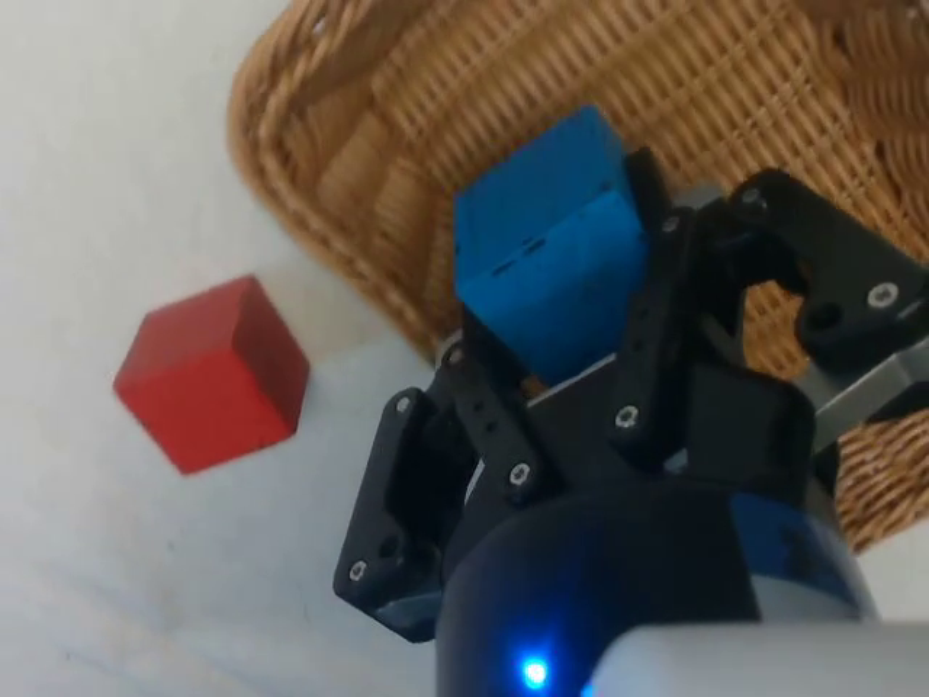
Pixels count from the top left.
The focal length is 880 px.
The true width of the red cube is 70mm.
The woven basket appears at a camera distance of 299mm.
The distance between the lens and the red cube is 316mm.
